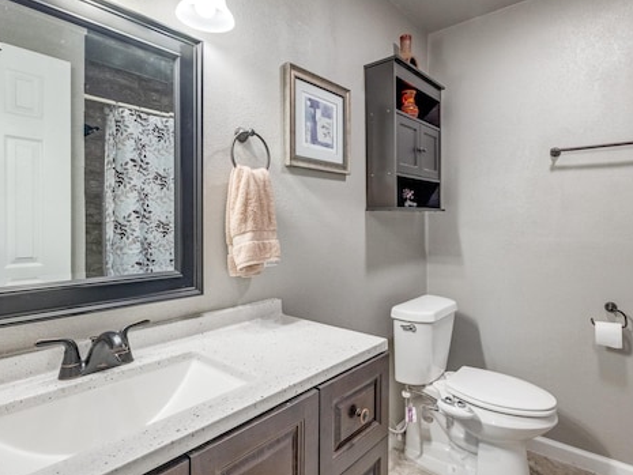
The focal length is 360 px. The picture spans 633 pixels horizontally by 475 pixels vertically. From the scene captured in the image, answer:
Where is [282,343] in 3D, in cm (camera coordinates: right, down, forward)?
(-9, 31, 107)

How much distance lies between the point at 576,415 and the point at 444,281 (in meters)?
0.95

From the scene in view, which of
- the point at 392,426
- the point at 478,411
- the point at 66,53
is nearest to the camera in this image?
the point at 66,53

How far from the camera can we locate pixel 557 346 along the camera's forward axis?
1.85 m

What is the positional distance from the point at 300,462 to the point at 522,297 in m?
1.65

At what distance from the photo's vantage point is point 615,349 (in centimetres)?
168

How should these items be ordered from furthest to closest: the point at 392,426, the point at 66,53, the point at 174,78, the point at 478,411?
the point at 392,426, the point at 478,411, the point at 174,78, the point at 66,53

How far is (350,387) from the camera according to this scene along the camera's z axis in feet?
3.09

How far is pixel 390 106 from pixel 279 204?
2.56 ft

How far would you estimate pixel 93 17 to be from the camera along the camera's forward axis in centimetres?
98

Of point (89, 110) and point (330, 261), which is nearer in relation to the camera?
point (89, 110)

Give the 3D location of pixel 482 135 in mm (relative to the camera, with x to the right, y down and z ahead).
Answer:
(982, -602, 2059)

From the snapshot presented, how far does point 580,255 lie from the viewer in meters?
1.77

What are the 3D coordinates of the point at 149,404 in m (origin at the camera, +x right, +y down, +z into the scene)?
(-0.41, 0.41, 0.93)

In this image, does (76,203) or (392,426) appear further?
(392,426)

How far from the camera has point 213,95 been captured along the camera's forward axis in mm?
1211

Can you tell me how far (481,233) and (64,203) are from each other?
6.46 ft

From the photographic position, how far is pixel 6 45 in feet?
2.83

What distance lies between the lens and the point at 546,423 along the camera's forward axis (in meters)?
1.46

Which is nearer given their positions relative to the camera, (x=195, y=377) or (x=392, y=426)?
(x=195, y=377)

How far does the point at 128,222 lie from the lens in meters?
1.07

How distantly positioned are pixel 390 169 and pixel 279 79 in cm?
67

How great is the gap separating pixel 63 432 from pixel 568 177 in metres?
2.20
